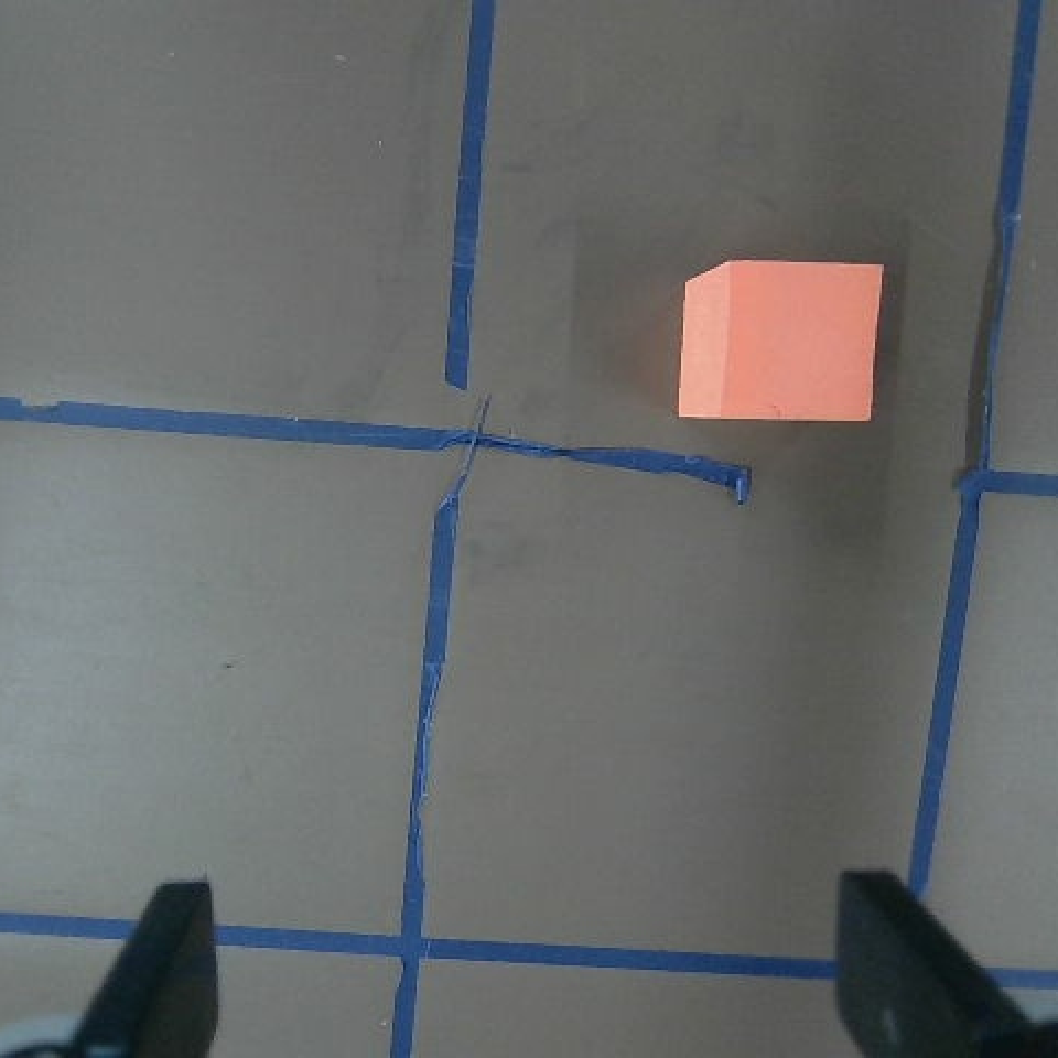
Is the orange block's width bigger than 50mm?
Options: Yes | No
Yes
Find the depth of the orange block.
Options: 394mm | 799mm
394mm
